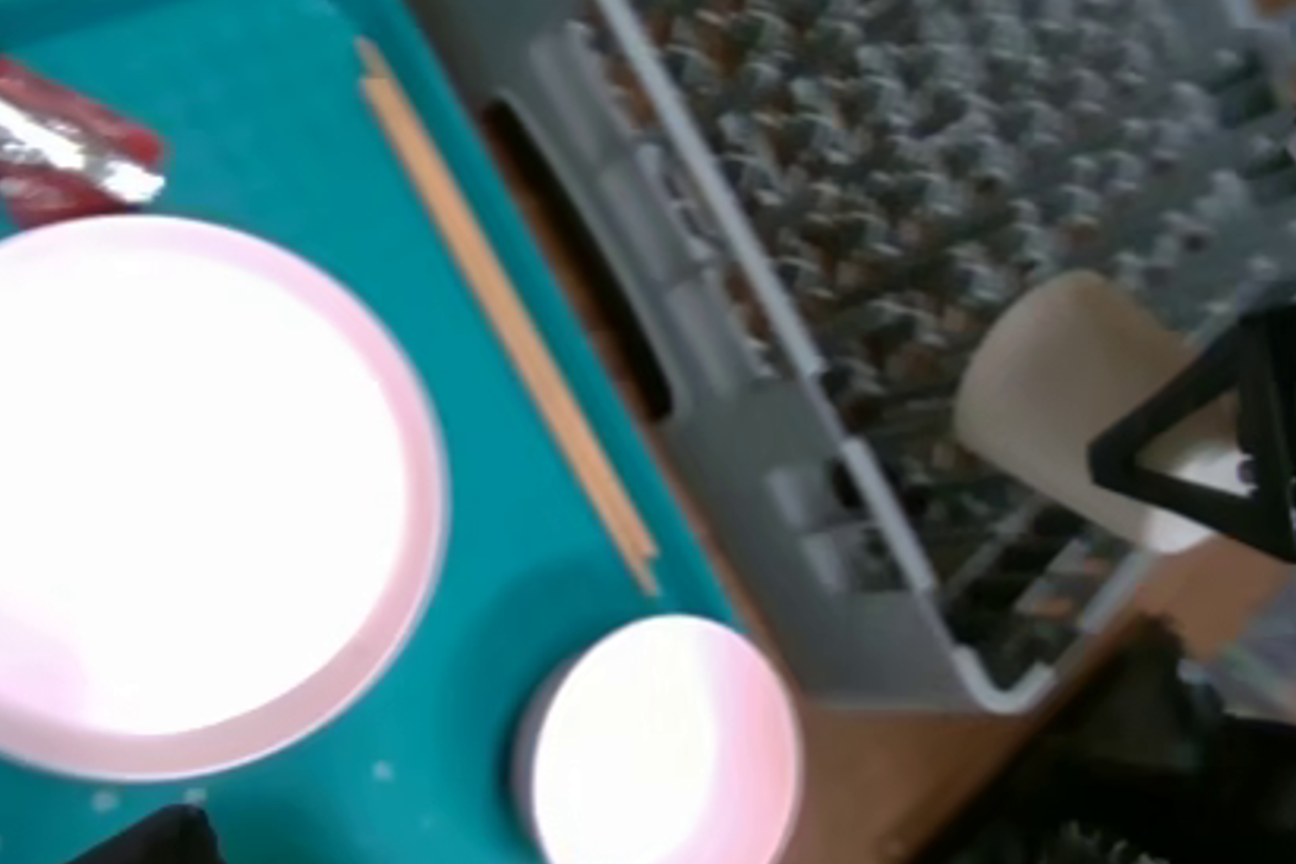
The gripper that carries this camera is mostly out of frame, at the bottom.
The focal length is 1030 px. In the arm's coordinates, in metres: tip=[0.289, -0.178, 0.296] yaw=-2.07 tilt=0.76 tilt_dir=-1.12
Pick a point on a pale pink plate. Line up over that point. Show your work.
Pale pink plate: pixel (137, 525)
Going straight down, the gripper lands at: (211, 693)
Gap right in the picture: about -0.028 m
Gap up in the picture: about 0.057 m
Picture right, in the arm's axes = (cos(yaw), sin(yaw)) = (cos(-2.07), sin(-2.07)) = (-0.479, -0.878)
Picture up, in the arm's axes = (-sin(yaw), cos(yaw)) = (0.878, -0.479)
Move = gap right * picture right + gap up * picture up = -0.028 * (-0.479, -0.878) + 0.057 * (0.878, -0.479) = (0.063, -0.003) m
Goal = tip + move = (0.289, -0.178) + (0.063, -0.003) = (0.352, -0.181) m
Length of the move = sqrt(0.063^2 + (-0.003)^2) = 0.063 m
Lined up before moving (within 0.02 m)? 0.063 >= 0.02, so no
